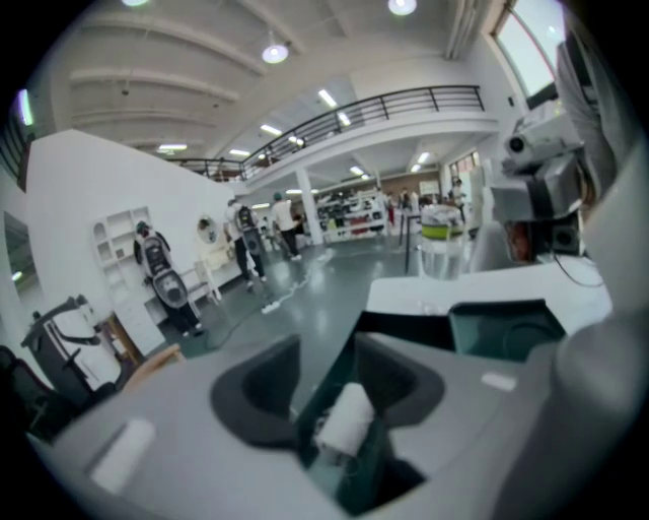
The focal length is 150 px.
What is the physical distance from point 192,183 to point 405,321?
3700mm

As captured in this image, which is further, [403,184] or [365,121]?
[403,184]

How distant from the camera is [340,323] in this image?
131.6 centimetres

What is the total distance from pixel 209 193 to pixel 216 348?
296.9 cm

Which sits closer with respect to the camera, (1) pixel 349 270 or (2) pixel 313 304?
(2) pixel 313 304

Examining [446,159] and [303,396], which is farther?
[446,159]

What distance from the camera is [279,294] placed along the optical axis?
6.912ft

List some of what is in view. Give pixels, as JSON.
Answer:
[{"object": "green box", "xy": [507, 330]}]

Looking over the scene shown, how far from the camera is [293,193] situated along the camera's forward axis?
21.967ft

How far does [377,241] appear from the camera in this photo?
372.3cm

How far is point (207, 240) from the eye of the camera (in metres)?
2.499

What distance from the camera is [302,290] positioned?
2047 millimetres

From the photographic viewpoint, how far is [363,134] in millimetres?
2909

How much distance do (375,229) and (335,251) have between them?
1.686 meters

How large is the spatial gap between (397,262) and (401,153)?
16.330ft

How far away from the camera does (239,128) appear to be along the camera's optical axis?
4149mm

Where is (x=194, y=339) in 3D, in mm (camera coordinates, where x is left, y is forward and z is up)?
(1533, 1330, -917)

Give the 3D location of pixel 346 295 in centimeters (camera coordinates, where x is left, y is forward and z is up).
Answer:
(-23.4, 174.0, -39.7)
